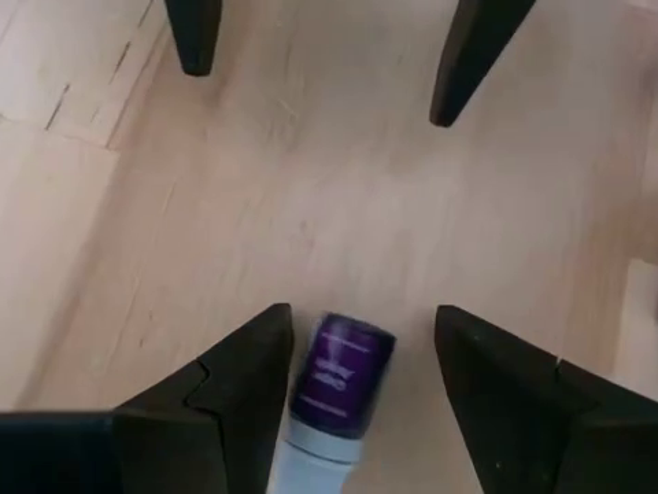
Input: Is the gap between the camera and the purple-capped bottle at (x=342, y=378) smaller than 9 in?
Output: yes
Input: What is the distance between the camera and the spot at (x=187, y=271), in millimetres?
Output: 101 mm
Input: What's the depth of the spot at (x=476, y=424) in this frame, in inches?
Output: 3.3 in
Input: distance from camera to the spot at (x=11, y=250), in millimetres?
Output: 97 mm
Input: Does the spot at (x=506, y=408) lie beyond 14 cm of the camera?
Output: no
